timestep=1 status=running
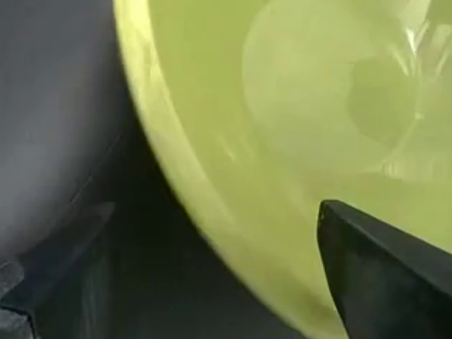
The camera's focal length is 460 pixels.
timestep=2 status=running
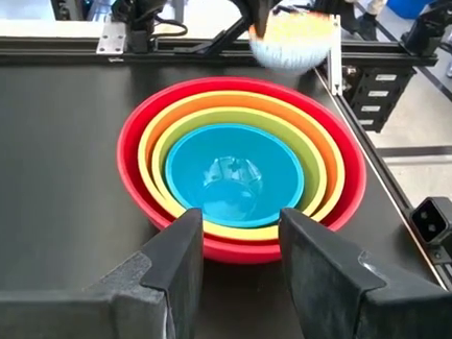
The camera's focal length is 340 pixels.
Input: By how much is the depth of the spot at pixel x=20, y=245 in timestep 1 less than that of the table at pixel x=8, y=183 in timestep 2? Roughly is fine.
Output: 28 centimeters
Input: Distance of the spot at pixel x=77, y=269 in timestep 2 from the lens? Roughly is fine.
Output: 35 centimeters
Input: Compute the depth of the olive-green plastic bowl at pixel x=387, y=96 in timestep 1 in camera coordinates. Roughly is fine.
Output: 18 centimeters
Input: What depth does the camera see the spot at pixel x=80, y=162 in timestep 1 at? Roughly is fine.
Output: 15 centimeters
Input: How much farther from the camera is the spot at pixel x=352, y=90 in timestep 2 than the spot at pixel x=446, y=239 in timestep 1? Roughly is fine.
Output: 59 centimeters
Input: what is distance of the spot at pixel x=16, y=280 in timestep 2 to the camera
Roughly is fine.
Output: 33 centimeters
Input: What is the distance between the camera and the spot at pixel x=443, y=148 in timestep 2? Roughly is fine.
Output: 204 centimeters
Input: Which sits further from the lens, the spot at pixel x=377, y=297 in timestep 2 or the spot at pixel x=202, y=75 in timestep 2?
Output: the spot at pixel x=202, y=75 in timestep 2
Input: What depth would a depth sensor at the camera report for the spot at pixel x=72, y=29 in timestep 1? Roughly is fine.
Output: 16 centimeters
